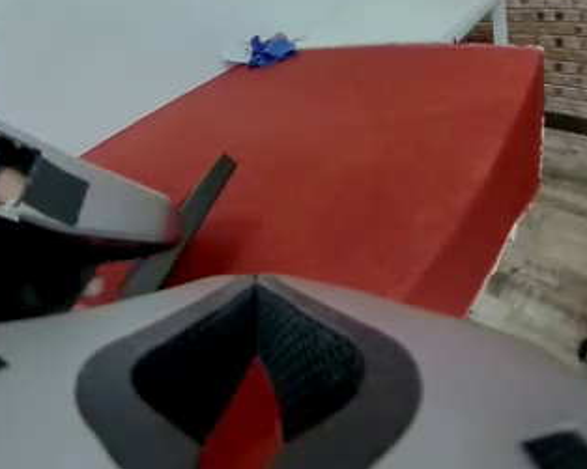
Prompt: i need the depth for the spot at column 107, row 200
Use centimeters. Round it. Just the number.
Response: 10

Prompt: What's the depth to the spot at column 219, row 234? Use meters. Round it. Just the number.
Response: 0.28

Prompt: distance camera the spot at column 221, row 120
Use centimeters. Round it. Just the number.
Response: 48

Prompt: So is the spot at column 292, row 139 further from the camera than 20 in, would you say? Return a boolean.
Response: false

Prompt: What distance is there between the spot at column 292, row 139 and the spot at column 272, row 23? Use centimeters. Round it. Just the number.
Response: 72

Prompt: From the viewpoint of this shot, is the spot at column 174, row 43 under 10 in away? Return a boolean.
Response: false

